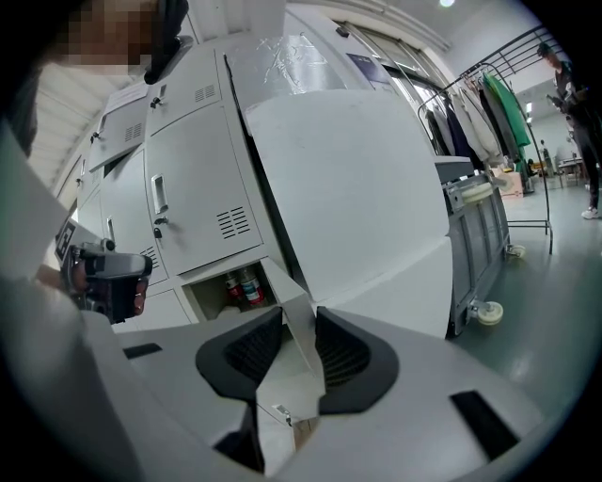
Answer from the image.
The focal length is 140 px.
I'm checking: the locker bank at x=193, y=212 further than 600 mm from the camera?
No
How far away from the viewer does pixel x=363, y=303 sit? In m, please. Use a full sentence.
The camera is separated from pixel x=363, y=303 by 0.315 m.
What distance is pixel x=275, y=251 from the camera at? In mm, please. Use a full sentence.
Pixel x=275, y=251 has a depth from the camera of 342 mm.
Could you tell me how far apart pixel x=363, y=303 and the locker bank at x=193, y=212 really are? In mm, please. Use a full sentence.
The Euclidean distance from pixel x=363, y=303 to the locker bank at x=193, y=212 measures 479 mm.
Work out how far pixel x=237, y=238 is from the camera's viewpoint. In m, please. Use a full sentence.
Along the camera's viewing axis, pixel x=237, y=238 is 0.324 m out.
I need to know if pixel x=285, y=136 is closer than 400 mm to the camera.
Yes
